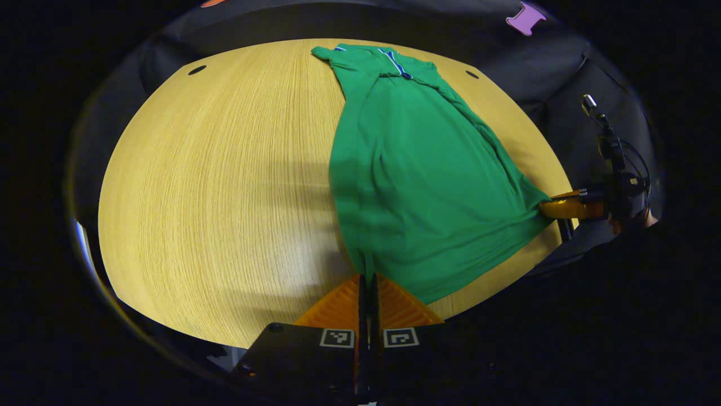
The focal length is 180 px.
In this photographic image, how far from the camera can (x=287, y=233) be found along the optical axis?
0.454ft

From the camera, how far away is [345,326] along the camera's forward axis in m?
0.067

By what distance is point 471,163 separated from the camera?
7.46 inches

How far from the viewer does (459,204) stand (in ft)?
0.554

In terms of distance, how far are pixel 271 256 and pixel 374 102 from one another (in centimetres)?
21.8

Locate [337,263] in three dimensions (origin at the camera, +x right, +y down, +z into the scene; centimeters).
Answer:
(-1.7, 5.3, 13.8)

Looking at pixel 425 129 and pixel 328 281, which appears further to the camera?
pixel 425 129

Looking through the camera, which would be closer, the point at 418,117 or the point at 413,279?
the point at 413,279

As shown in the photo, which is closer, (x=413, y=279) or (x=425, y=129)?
(x=413, y=279)

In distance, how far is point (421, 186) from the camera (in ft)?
0.538

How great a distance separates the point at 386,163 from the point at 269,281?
15.9cm

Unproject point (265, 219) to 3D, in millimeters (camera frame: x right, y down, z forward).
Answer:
(-78, 13, 137)

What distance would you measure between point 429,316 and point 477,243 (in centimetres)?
13.1

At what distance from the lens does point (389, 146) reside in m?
0.171

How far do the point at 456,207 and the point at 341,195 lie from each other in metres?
0.118

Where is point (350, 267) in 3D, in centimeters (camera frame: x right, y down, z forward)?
(-0.7, 5.8, 14.0)

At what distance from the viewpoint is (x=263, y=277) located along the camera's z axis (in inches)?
4.84

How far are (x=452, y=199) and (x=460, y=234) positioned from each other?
1.64 inches

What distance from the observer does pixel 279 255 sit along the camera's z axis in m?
0.132

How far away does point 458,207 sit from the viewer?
16.8 cm
